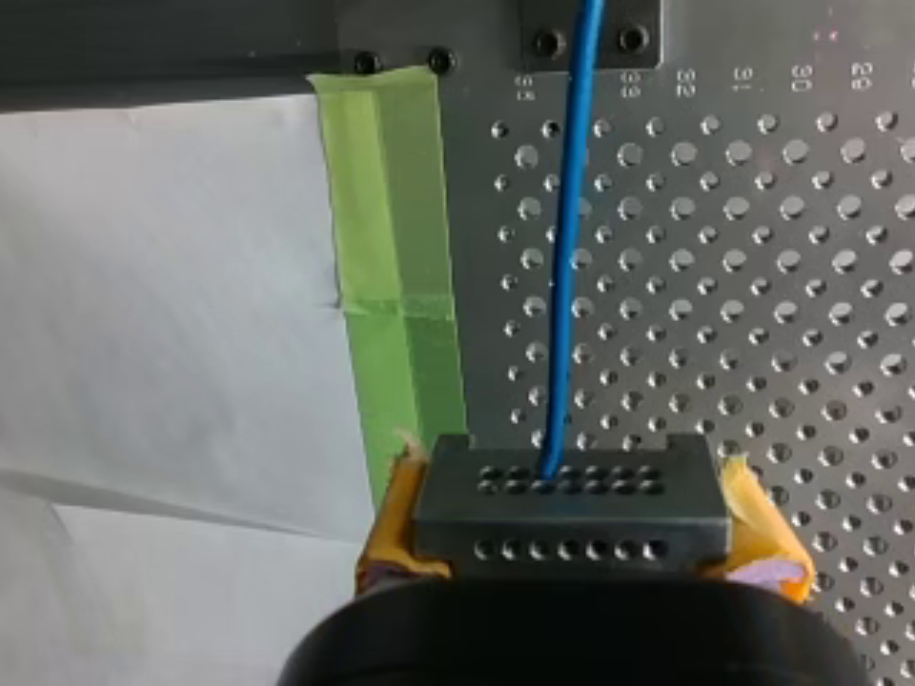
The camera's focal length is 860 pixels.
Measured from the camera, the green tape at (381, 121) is 33.9 centimeters away.
